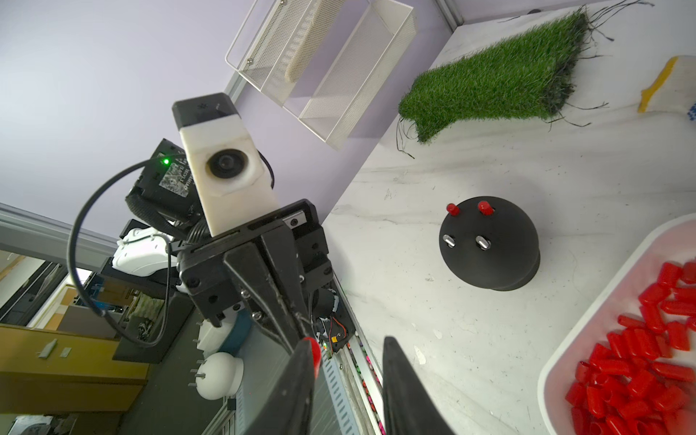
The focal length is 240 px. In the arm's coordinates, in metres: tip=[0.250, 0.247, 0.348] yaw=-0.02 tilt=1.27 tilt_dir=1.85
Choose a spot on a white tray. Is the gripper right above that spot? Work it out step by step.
White tray: at (559, 375)
Spot straight below the gripper: (546, 404)
Error right in the picture: about 0.029 m
Error up in the picture: about 0.019 m
Picture right, in the arm's axes = (cos(yaw), sin(yaw)) = (cos(-0.02), sin(-0.02)) = (1.000, -0.020)
Picture up, in the arm's axes = (-sin(yaw), cos(yaw)) = (0.020, 1.000)
Move = error right * picture right + error up * picture up = 0.029 * (1.000, -0.020) + 0.019 * (0.020, 1.000) = (0.029, 0.018) m
Goal = tip + move = (0.250, 0.247) + (0.029, 0.018) = (0.279, 0.265) m
Length of the move = sqrt(0.029^2 + 0.018^2) = 0.034 m
Lined up (within 0.02 m)? 0.034 >= 0.02, so no
